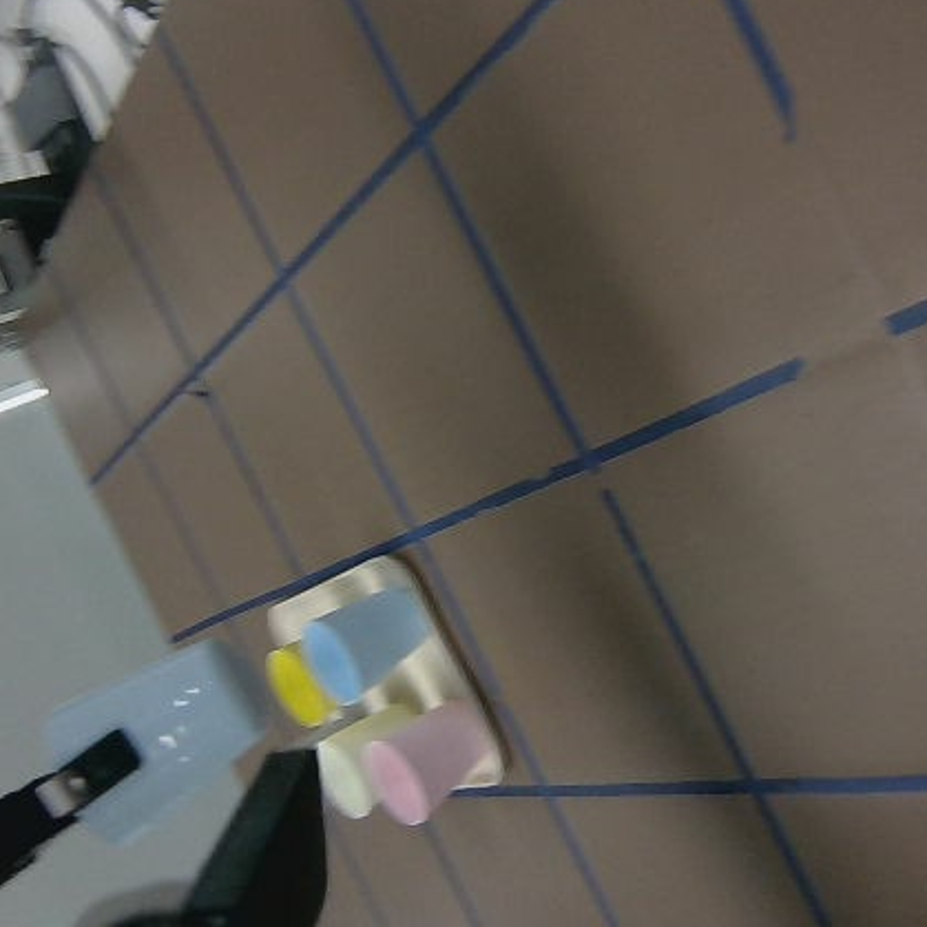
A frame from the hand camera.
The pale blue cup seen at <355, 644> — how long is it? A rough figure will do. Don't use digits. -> Four inches
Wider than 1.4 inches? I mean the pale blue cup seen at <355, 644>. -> Yes
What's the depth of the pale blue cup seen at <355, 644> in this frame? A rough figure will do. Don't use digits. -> Twenty-nine inches
